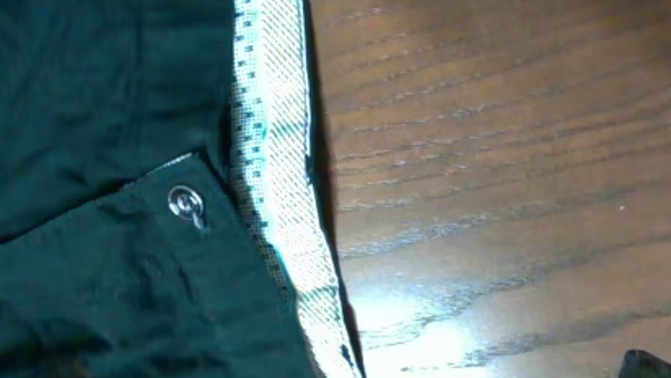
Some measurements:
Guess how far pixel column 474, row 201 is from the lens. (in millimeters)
About 191 millimeters.

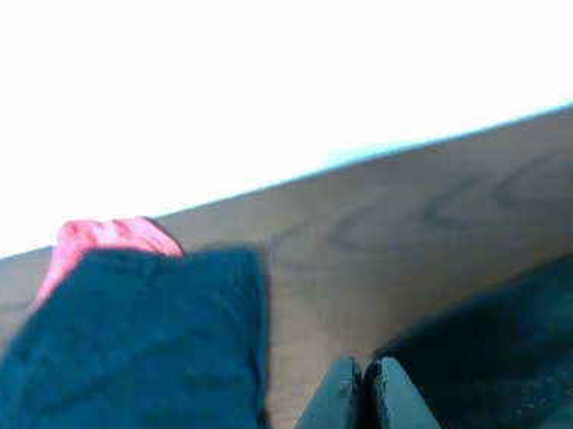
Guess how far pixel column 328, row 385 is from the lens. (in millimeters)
About 80 millimeters.

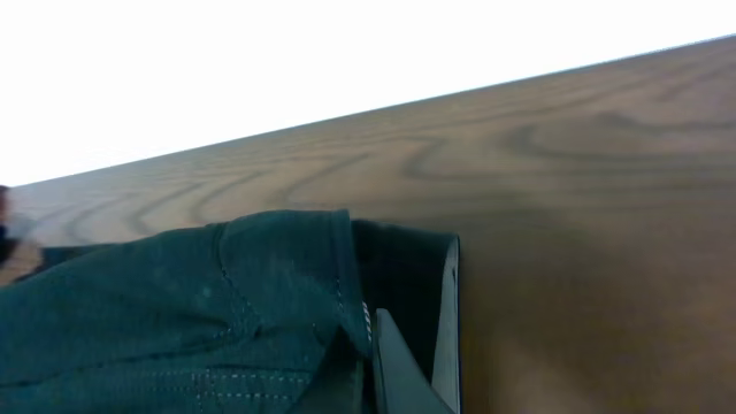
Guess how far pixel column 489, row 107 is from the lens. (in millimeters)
About 351 millimeters.

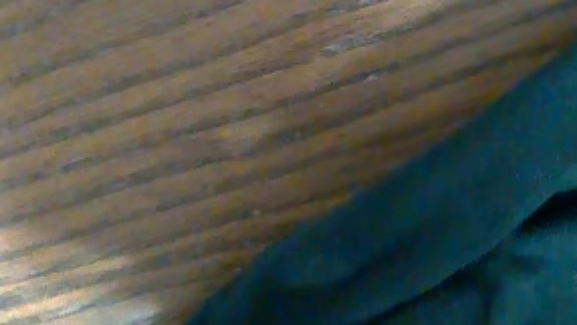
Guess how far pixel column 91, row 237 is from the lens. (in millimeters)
About 120 millimeters.

